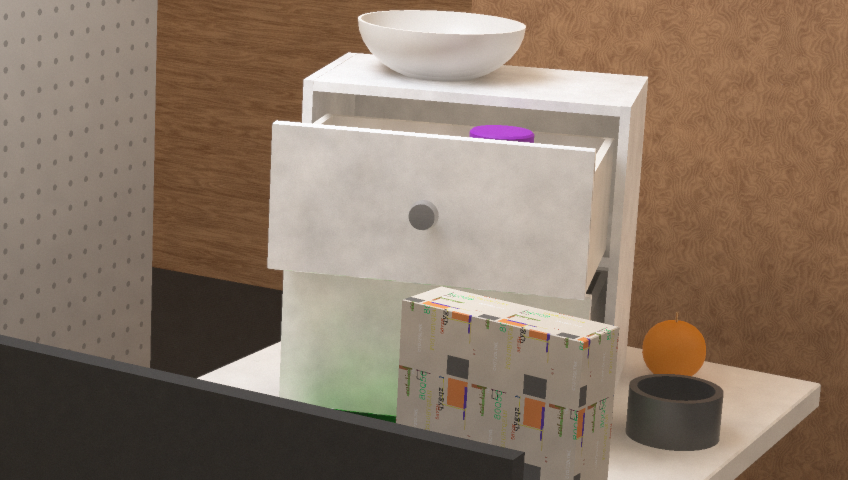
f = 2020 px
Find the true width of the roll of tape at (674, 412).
0.09 m

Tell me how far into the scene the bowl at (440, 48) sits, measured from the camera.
1.99 m

